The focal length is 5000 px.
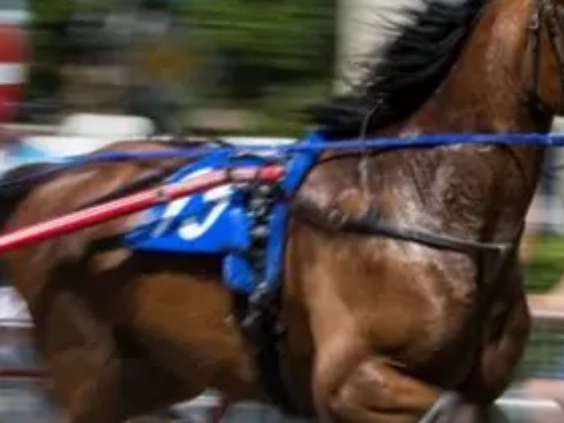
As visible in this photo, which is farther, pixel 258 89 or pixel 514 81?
pixel 258 89

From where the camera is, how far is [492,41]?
14.8 meters

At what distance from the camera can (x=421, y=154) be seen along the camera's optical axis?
589 inches

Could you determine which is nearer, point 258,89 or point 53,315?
point 53,315

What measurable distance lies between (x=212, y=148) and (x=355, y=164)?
4.81ft

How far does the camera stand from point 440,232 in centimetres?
1461

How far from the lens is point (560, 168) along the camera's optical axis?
16621 millimetres

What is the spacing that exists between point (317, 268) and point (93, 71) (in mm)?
13597

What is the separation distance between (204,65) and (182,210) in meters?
10.7

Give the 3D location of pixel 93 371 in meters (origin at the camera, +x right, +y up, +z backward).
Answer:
(-0.64, -0.54, -16.95)

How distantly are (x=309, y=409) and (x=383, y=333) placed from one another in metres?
0.96

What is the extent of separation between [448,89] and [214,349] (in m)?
1.39

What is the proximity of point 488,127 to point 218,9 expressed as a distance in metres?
21.3

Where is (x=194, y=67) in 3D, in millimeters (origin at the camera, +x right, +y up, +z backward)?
(-428, 703, -24436)

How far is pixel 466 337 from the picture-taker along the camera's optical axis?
14567mm

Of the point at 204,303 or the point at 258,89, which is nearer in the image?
the point at 204,303

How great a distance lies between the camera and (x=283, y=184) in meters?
15.5

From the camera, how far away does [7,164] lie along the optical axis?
2534cm

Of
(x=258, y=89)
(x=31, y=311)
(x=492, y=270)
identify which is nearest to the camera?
(x=492, y=270)

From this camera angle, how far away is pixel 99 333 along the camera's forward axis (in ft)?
55.5

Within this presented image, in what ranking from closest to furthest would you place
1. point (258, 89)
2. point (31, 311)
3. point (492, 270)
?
point (492, 270)
point (31, 311)
point (258, 89)

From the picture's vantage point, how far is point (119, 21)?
84.9ft

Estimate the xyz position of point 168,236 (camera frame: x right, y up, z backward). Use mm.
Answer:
(-366, -81, -16081)
